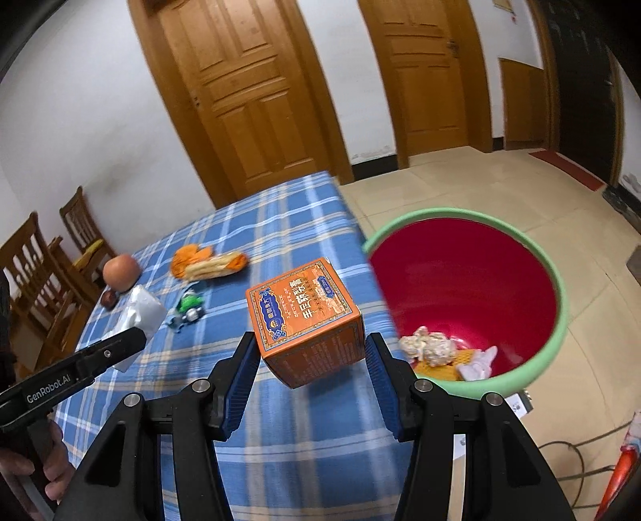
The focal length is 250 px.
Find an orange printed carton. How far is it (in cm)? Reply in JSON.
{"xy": [307, 321], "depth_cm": 10.3}
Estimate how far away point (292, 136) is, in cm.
154.1
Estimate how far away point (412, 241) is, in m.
0.308
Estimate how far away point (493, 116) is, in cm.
132.1
